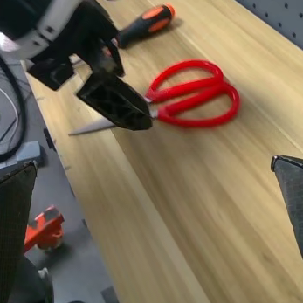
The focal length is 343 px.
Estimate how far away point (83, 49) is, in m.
0.247
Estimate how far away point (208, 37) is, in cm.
41.1
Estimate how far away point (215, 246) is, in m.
0.251
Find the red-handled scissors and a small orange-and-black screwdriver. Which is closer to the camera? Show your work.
Red-handled scissors: pixel (193, 102), depth ~ 33.5 cm
Small orange-and-black screwdriver: pixel (142, 25), depth ~ 40.3 cm
Comparison: 33.5 < 40.3
Answer: red-handled scissors
